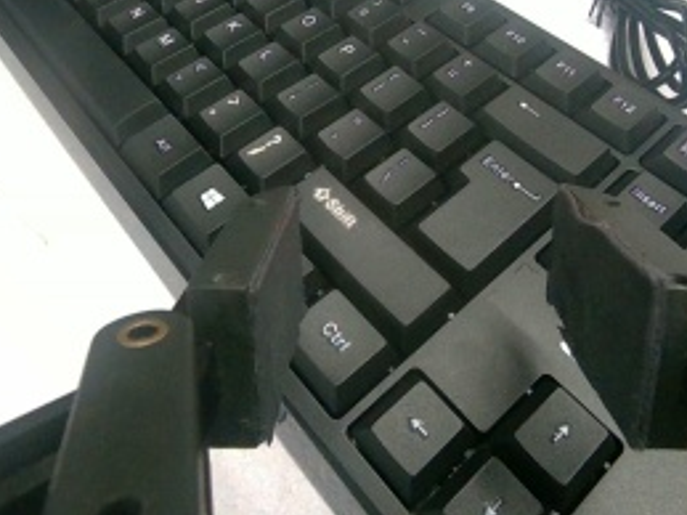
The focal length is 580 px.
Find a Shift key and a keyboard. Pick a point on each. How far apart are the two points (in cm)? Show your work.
Shift key: pixel (370, 264), depth ~ 12.9 cm
Keyboard: pixel (258, 54), depth ~ 17.0 cm
Offset in the image plane ~ 6.6 cm
Depth offset = 17.0 - 12.9 = 4.1 cm
Distance = sqrt(offset in the image plane**2 + depth offset**2) = sqrt(6.6**2 + 4.1**2) = 7.8 cm
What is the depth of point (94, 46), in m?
0.178
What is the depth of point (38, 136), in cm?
18.1
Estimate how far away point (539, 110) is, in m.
0.153
